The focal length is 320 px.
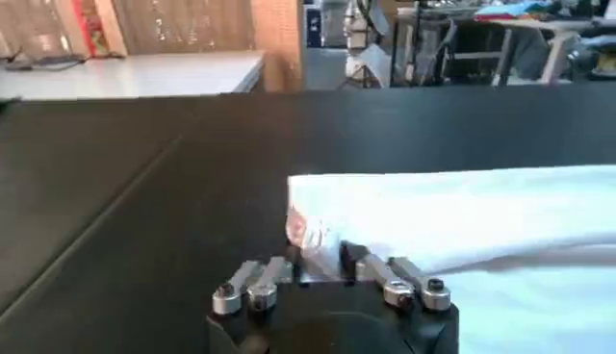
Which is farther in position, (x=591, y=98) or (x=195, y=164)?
(x=591, y=98)

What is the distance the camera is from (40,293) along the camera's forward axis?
0.704ft

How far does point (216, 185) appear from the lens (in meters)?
0.333

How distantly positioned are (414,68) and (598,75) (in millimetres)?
1823

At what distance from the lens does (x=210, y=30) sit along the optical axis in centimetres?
133.3

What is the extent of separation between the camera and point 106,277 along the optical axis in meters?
0.224

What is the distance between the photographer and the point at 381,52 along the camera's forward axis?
3.330m

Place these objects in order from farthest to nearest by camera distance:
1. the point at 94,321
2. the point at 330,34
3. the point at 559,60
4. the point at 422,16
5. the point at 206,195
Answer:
the point at 330,34
the point at 422,16
the point at 559,60
the point at 206,195
the point at 94,321

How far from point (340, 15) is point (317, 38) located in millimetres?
678

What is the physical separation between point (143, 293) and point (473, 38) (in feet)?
14.224

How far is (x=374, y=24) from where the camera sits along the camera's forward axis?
12.059 ft

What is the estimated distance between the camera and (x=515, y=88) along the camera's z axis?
1.945ft

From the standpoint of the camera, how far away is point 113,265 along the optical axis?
9.24 inches

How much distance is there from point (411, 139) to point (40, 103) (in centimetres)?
72.5

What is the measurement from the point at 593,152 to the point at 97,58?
138.7 cm

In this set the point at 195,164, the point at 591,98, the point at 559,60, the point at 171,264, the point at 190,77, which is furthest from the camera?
the point at 559,60

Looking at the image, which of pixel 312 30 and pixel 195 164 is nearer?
pixel 195 164

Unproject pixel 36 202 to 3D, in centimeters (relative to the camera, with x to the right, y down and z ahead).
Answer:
(-27.5, 2.2, 31.8)

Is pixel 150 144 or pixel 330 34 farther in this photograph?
pixel 330 34

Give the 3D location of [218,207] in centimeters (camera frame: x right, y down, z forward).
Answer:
(-8.4, 2.5, 29.7)

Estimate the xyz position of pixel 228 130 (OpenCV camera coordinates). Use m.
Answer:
(-0.118, -0.074, 0.468)

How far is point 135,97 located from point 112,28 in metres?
0.849

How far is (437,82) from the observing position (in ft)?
7.379
